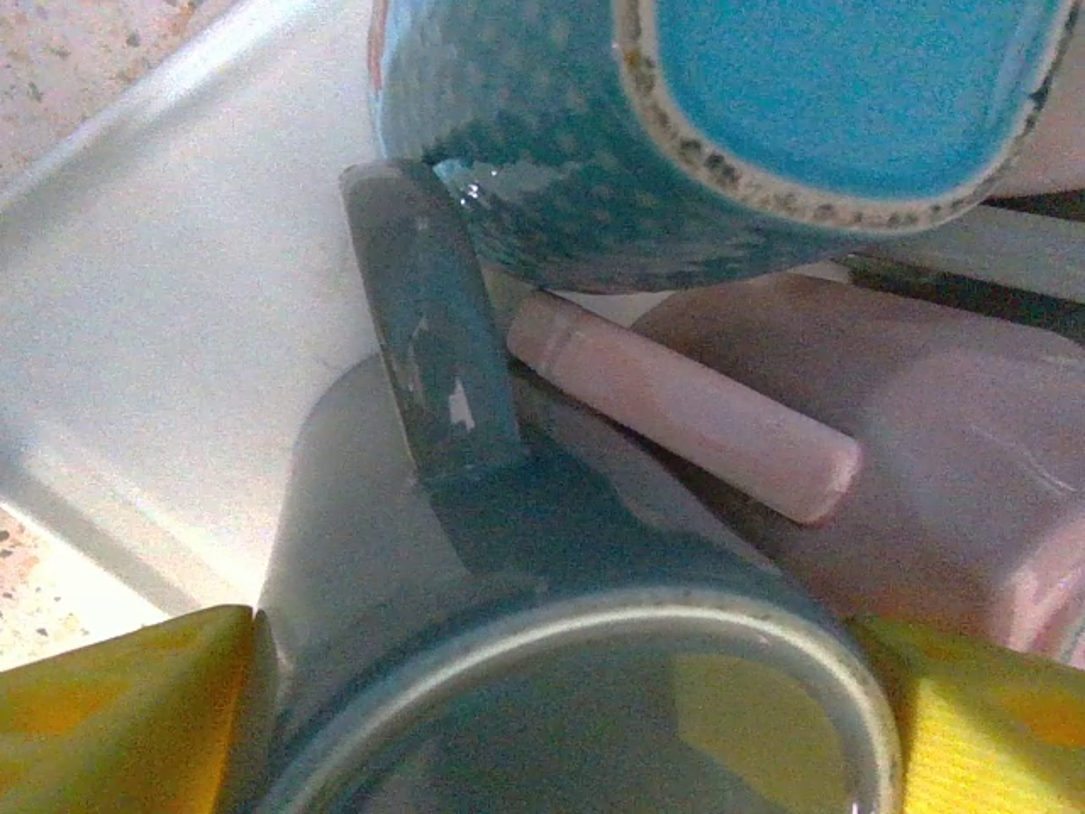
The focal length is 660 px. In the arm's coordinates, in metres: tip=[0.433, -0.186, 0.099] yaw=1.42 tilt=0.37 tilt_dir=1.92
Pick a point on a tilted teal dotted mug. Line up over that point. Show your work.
Tilted teal dotted mug: at (560, 153)
Spot straight below the gripper: (551, 648)
Gap right in the image ≈ -0.001 m
Gap up in the image ≈ 0.066 m
Image right, in the arm's axes = (cos(yaw), sin(yaw)) = (cos(1.42), sin(1.42)) = (0.150, 0.989)
Image up, in the arm's axes = (-sin(yaw), cos(yaw)) = (-0.989, 0.150)
Move = gap right · image right + gap up · image up = -0.001 · (0.150, 0.989) + 0.066 · (-0.989, 0.150) = (-0.065, 0.009) m
Target = tip + move = (0.433, -0.186) + (-0.065, 0.009) = (0.368, -0.177) m
Distance to move = √((-0.065)² + 0.009²) = 0.066 m
Lined up before moving (within 0.02 m)? 0.066 ≥ 0.02, so no
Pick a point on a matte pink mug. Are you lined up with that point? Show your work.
Matte pink mug: at (950, 458)
Spot straight below the gripper: (551, 648)
Gap right in the image ≈ 0.055 m
Gap up in the image ≈ 0.027 m
Image right, in the arm's axes = (cos(yaw), sin(yaw)) = (cos(1.42), sin(1.42)) = (0.150, 0.989)
Image up, in the arm's axes = (-sin(yaw), cos(yaw)) = (-0.989, 0.150)
Move = gap right · image right + gap up · image up = 0.055 · (0.150, 0.989) + 0.027 · (-0.989, 0.150) = (-0.018, 0.058) m
Target = tip + move = (0.433, -0.186) + (-0.018, 0.058) = (0.415, -0.128) m
Distance to move = √((-0.018)² + 0.058²) = 0.061 m
Lined up (within 0.02 m)? 0.061 ≥ 0.02, so no
